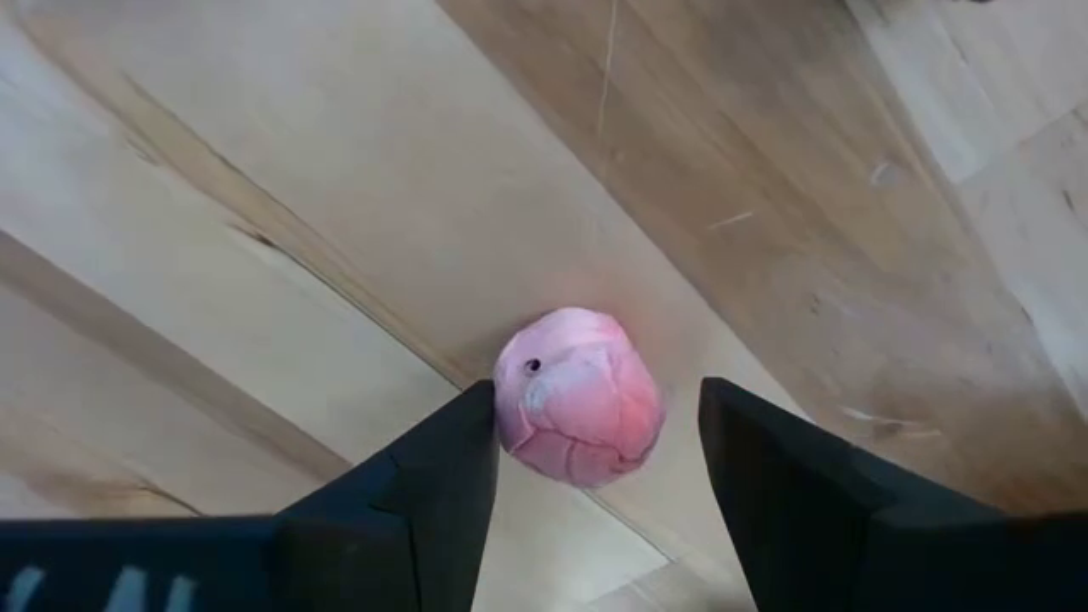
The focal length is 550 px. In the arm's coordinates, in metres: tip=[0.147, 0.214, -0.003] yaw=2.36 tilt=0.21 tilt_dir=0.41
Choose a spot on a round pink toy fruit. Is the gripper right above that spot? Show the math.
Round pink toy fruit: at (580, 417)
Going straight down, the gripper lands at: (607, 400)
Gap right in the picture ≈ -0.005 m
Gap up in the picture ≈ 0.008 m (as if seen from straight overhead; perspective puts the point's pixel below the landing spot)
Picture right, in the arm's axes = (cos(yaw), sin(yaw)) = (cos(2.36), sin(2.36)) = (-0.710, 0.704)
Picture up, in the arm's axes = (-sin(yaw), cos(yaw)) = (-0.704, -0.710)
Move = gap right × picture right + gap up × picture up = -0.005 × (-0.710, 0.704) + 0.008 × (-0.704, -0.710) = (-0.002, -0.009) m
New position = tip + move = (0.147, 0.214) + (-0.002, -0.009) = (0.145, 0.205) m
Distance to move = √((-0.002)² + (-0.009)²) = 0.009 m
Lined up (within 0.02 m)? 0.009 < 0.02, so yes
